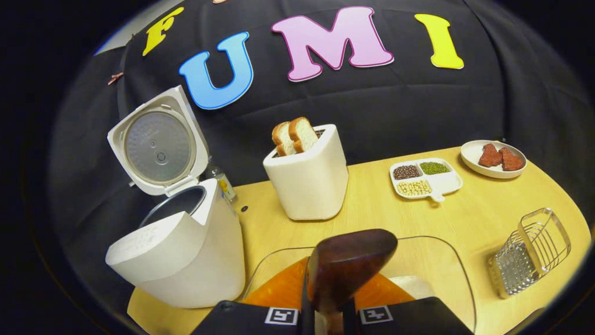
Distance, the surface at (408, 79) to the wooden spoon at (349, 266)?
A: 26.6 inches B: 13.2 inches C: 6.5 inches D: 3.2 inches
-> A
Please compare the surface at (345, 112) and the wooden spoon at (349, 266) and say which is nearer to the camera.
A: the wooden spoon at (349, 266) B: the surface at (345, 112)
-> A
If I drew a straight line from the surface at (395, 220) to the surface at (222, 269), how long would it be?
A: 12.0 inches B: 21.0 inches
-> A
Work out which of the surface at (395, 220) and the surface at (408, 79) is closer to the camera.
A: the surface at (408, 79) B: the surface at (395, 220)
-> B
What's the length of the vector from the surface at (432, 173) to the surface at (239, 116)?
A: 199.3 inches B: 99.5 inches C: 24.8 inches D: 49.7 inches
-> C
i need the depth for the surface at (206, 210)
A: 10.1 inches B: 71.8 inches C: 19.4 inches D: 37.3 inches
-> A
